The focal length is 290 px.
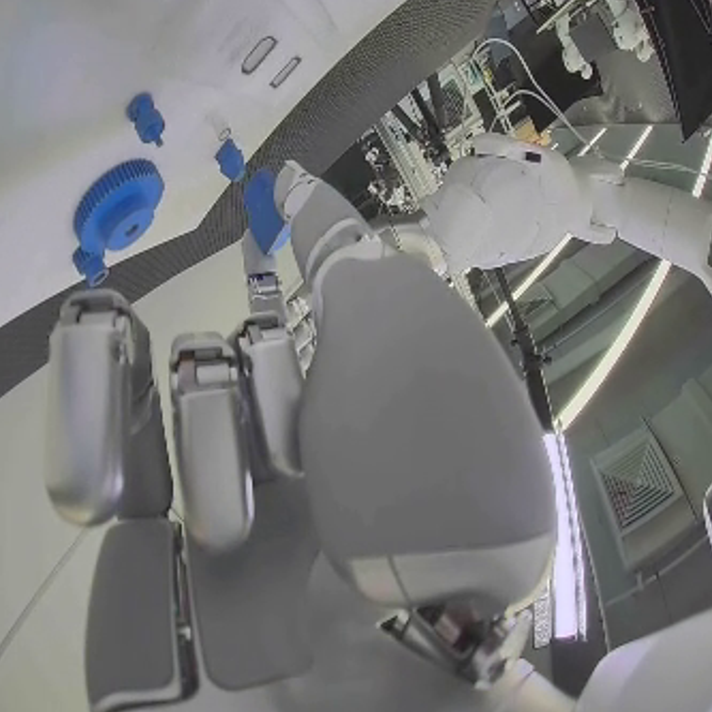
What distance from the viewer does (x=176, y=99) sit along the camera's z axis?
108mm

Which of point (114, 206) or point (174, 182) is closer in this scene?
point (114, 206)

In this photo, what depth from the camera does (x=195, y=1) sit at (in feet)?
0.213

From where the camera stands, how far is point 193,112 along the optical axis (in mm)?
129

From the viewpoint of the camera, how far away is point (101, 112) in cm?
7.5

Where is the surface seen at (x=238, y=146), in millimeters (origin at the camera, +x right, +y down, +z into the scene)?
(-104, -148, 214)

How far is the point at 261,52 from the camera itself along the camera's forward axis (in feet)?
0.383

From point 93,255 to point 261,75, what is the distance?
150 millimetres

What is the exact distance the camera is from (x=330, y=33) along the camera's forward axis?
0.476 feet

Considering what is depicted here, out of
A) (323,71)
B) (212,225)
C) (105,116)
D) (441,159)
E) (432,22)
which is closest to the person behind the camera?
(105,116)

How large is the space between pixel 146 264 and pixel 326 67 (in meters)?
0.264

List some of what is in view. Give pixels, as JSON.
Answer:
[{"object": "small blue block", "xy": [266, 206]}]

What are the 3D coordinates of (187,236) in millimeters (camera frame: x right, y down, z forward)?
(-214, -117, 311)

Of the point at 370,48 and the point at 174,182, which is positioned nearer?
the point at 174,182

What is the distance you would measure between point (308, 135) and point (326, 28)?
21.6 cm

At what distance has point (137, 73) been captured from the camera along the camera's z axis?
0.075 metres

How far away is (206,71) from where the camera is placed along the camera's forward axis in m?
0.100

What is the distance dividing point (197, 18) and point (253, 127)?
5.63 inches
